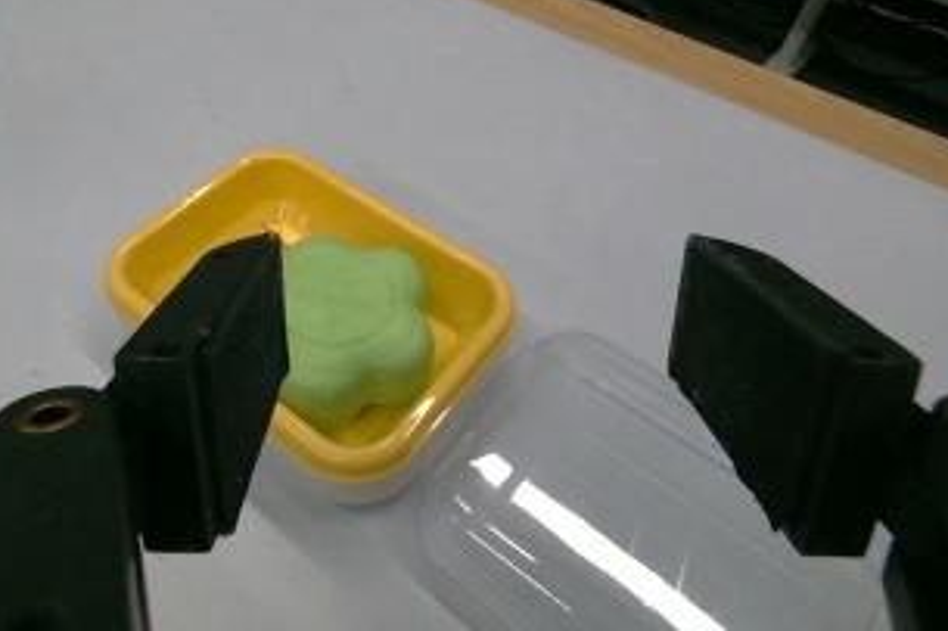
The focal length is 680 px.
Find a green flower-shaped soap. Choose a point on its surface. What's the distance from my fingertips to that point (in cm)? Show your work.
Where the fingertips would meet: at (475, 297), depth ≈ 11.2 cm
Green flower-shaped soap: at (358, 321), depth ≈ 20.9 cm
Ahead = object depth − fingertip depth = 20.9 − 11.2 = 9.7 cm
Right of the fingertips ≈ -2.8 cm
Down from the fingertips ≈ 1.3 cm
Distance = √(ahead² + right² + down²) = √(9.7² + (-2.8)² + 1.3²) = 10.2 cm
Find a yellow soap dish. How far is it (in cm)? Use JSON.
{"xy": [470, 299], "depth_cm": 24.3}
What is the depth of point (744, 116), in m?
0.36
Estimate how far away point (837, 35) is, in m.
1.63
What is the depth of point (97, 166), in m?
0.32
